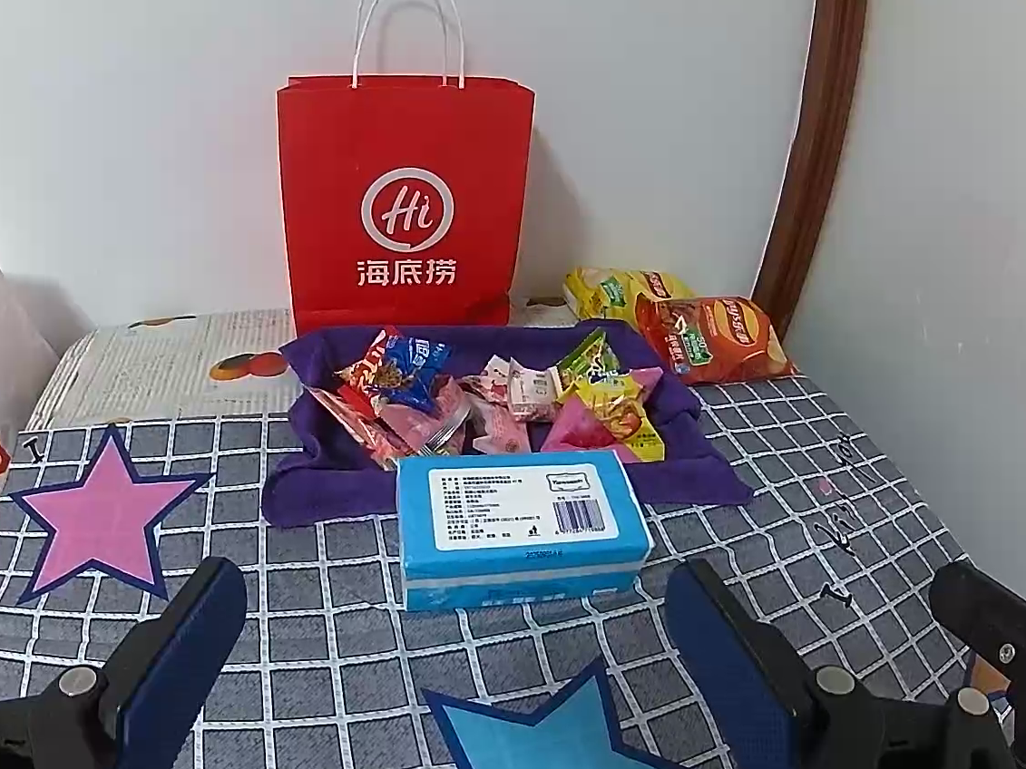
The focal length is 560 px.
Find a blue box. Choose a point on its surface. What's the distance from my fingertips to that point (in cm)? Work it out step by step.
Where the fingertips would meet: pixel (454, 556), depth ≈ 13.1 cm
Blue box: pixel (521, 525), depth ≈ 33.3 cm
Ahead = object depth − fingertip depth = 33.3 − 13.1 = 20.2 cm
Right of the fingertips ≈ 4.0 cm
Down from the fingertips ≈ 3.5 cm
Distance = √(ahead² + right² + down²) = √(20.2² + 4.0² + 3.5²) = 20.9 cm
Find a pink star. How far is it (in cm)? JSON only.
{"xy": [99, 516], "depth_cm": 37.2}
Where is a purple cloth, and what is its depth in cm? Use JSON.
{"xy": [321, 489], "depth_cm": 38.3}
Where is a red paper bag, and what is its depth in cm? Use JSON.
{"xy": [407, 199], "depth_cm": 47.7}
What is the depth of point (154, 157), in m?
0.495
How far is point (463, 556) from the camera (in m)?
0.316
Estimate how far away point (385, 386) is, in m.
0.420
